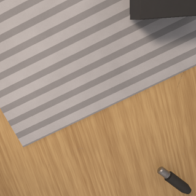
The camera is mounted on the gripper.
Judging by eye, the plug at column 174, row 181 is 35.0 centimeters from the camera.
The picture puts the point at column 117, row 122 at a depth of 33.9 centimeters.
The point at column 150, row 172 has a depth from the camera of 35.8 centimeters.
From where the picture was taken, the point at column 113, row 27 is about 31.2 centimeters away.
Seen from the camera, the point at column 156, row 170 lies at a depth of 35.8 centimeters.
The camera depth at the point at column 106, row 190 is 35.8 centimeters.
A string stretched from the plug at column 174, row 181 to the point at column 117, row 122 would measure 9.4 centimeters.
